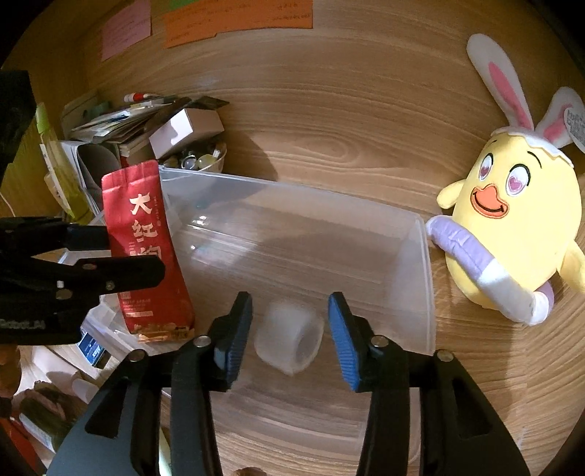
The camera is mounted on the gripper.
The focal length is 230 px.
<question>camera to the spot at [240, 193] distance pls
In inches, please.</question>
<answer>7.5</answer>
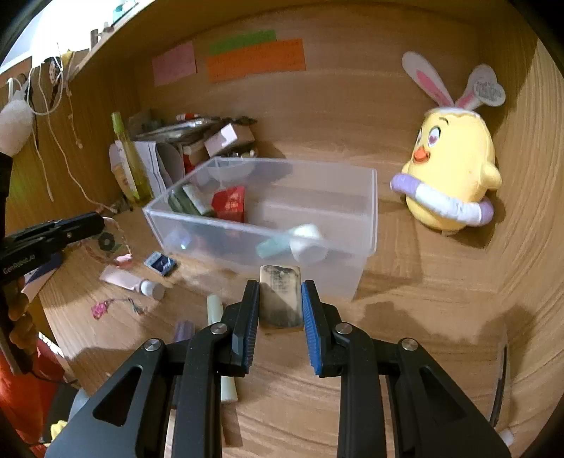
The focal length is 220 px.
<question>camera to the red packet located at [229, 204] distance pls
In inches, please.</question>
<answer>12.6</answer>
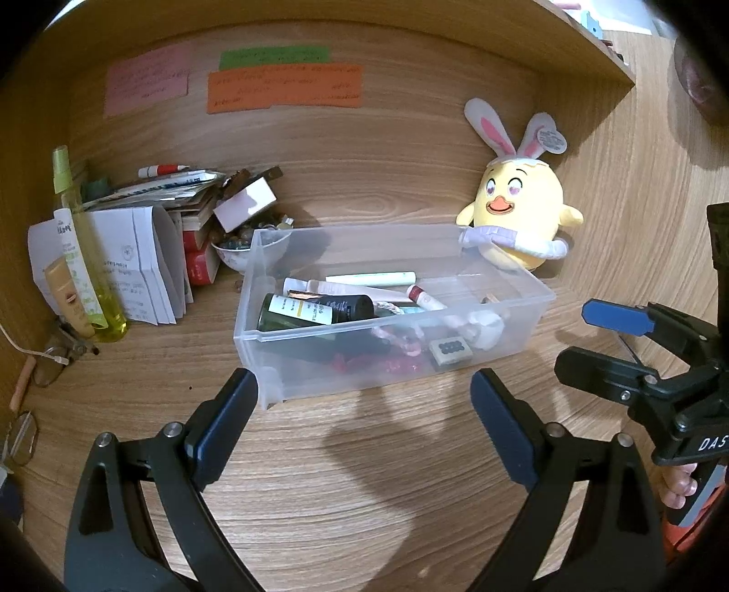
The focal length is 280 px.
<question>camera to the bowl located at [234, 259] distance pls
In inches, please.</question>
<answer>11.8</answer>
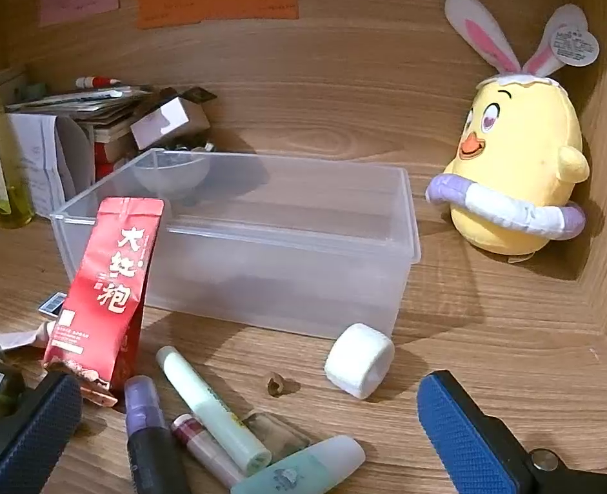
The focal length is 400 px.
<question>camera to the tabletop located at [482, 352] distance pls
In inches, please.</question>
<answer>10.2</answer>
